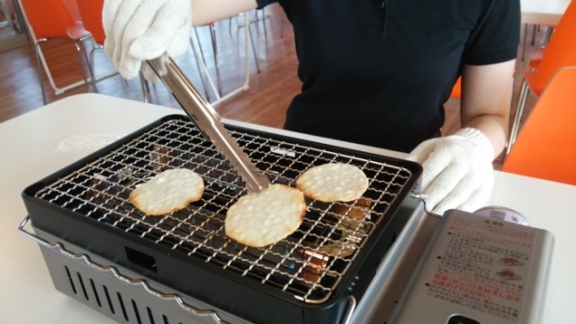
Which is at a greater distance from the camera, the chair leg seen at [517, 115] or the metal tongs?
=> the chair leg
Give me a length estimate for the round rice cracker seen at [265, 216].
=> roughly 8.6 cm
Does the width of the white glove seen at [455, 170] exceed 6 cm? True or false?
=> true
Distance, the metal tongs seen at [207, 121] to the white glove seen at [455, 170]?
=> roughly 30.1 cm
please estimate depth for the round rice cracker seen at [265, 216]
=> roughly 69.1 cm
